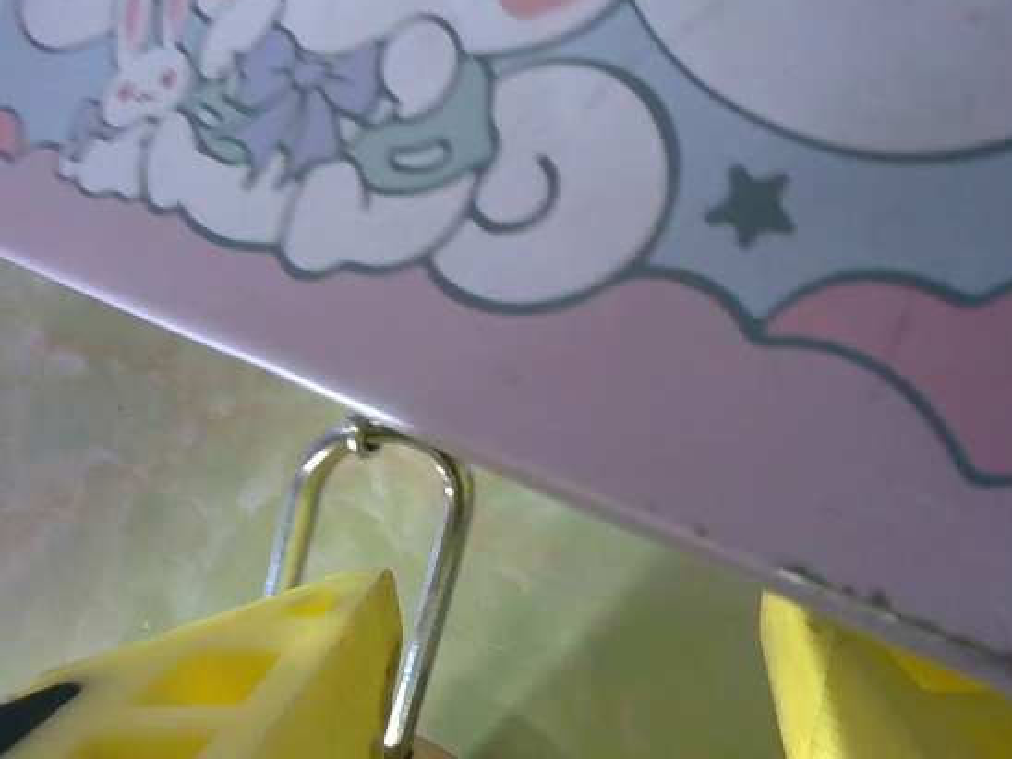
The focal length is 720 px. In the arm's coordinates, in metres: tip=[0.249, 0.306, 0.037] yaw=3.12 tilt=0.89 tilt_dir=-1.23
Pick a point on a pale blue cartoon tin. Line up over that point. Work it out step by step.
Pale blue cartoon tin: pixel (710, 152)
Going straight down, the gripper lands at: (644, 597)
Error right in the image ~ 0.031 m
Error up in the image ~ 0.032 m
Image right, in the arm's axes = (cos(yaw), sin(yaw)) = (cos(3.12), sin(3.12)) = (-1.000, 0.022)
Image up, in the arm's axes = (-sin(yaw), cos(yaw)) = (-0.022, -1.000)
Move = error right * image right + error up * image up = 0.031 * (-1.000, 0.022) + 0.032 * (-0.022, -1.000) = (-0.032, -0.031) m
Goal = tip + move = (0.249, 0.306) + (-0.032, -0.031) = (0.217, 0.275) m
Distance to move = sqrt((-0.032)**2 + (-0.031)**2) = 0.045 m
Lined up before moving (within 0.02 m)? 0.045 >= 0.02, so no
